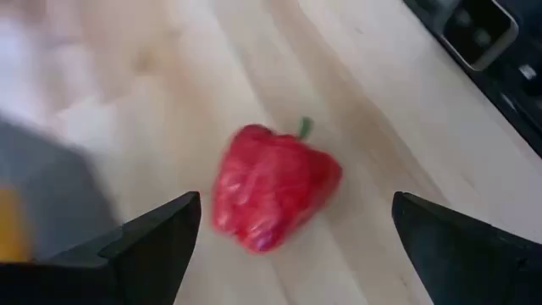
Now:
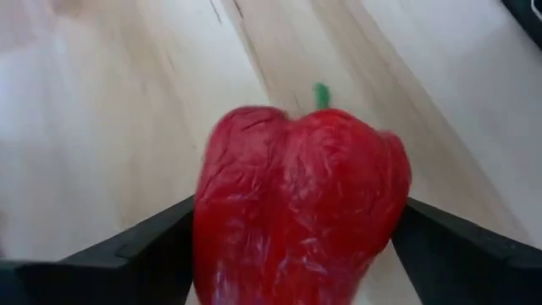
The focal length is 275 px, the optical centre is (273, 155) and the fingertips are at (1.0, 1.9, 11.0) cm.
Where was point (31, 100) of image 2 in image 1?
[123, 129]
